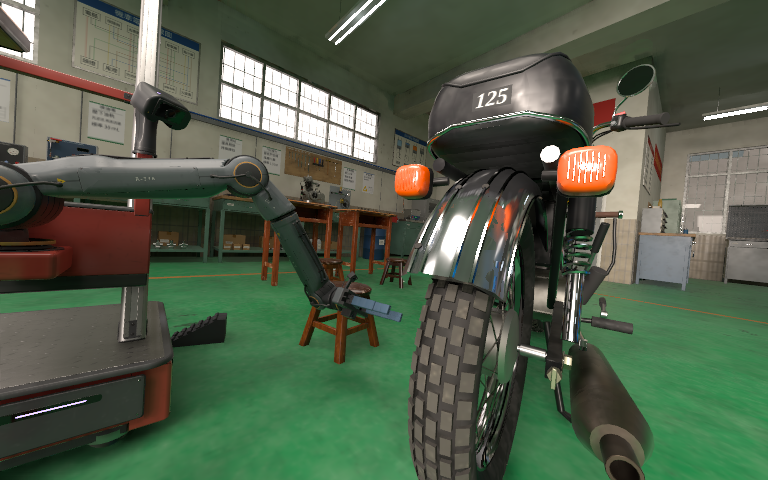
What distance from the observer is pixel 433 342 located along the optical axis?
1.168ft

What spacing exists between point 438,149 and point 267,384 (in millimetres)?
882

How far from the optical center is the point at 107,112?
314.2 centimetres

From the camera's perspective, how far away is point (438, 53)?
4525 millimetres

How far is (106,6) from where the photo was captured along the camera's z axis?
307.5cm

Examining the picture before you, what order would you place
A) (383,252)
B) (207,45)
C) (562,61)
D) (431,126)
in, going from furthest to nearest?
(383,252) → (207,45) → (431,126) → (562,61)

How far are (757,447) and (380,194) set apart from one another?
217.49 inches

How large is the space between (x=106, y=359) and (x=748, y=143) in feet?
34.056

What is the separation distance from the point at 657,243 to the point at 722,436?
4851 mm

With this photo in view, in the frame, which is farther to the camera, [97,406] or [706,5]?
[706,5]

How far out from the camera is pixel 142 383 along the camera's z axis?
0.596m

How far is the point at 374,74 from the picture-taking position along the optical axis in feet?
17.254

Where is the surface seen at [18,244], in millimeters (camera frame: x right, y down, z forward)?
(-673, 8, 496)

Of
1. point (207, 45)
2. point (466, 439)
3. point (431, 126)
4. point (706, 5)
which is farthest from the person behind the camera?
point (207, 45)

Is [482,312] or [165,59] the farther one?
[165,59]

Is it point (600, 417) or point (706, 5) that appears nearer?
point (600, 417)

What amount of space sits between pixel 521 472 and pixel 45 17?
5252 millimetres

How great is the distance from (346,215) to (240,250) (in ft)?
5.455

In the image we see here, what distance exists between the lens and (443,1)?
11.562 ft

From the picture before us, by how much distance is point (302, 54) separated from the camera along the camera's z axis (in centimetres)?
460.8

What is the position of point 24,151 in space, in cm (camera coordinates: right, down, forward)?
(-340.7, -83.9, 255.7)

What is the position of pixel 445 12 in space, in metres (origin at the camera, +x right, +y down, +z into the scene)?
(0.842, -3.114, 3.693)

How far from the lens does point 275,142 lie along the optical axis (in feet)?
14.469
